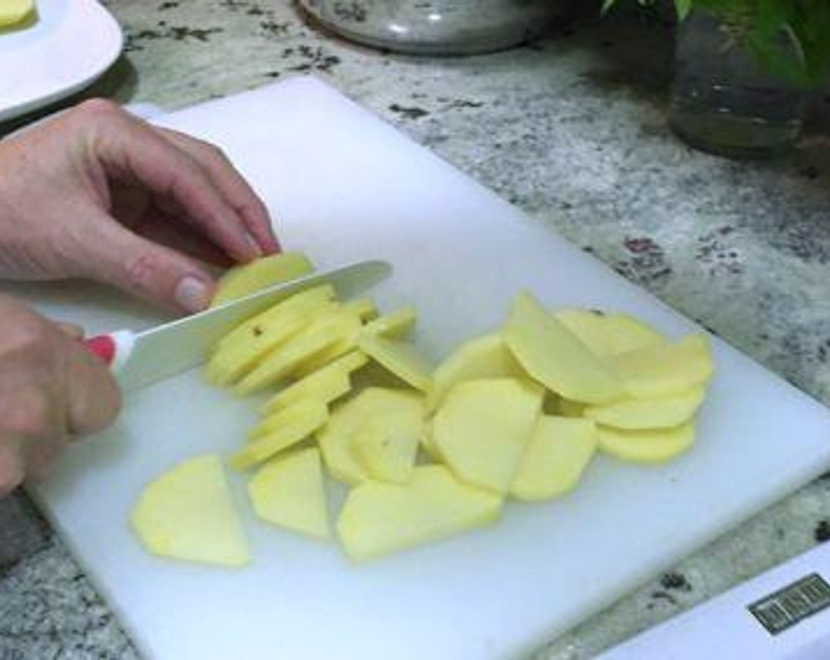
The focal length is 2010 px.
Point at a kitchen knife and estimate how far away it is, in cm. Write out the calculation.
Pixel: (213, 325)
Endpoints: (111, 365), (388, 263)
Size in pixels = √((388 - 111)² + (365 - 263)²) = 295 px
Real size ≈ 12.3 cm
Distance = focal length × real size / size in pixels = 2010 × 12.3 / 295 = 83.8 cm
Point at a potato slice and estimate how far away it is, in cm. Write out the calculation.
Pixel: (412, 513)
Endpoints: (337, 528), (496, 495)
Size in pixels = √((496 - 337)² + (528 - 495)²) = 162 px
Real size ≈ 6.2 cm
Distance = focal length × real size / size in pixels = 2010 × 6.2 / 162 = 76.9 cm
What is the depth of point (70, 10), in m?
1.096
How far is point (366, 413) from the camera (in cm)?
79.8
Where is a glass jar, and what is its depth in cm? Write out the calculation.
Pixel: (730, 95)
Endpoints: (678, 26), (781, 149)
Size in pixels = √((781 - 678)² + (149 - 26)²) = 160 px
Real size ≈ 8.0 cm
Distance = focal length × real size / size in pixels = 2010 × 8.0 / 160 = 100.5 cm
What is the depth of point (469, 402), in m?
0.786
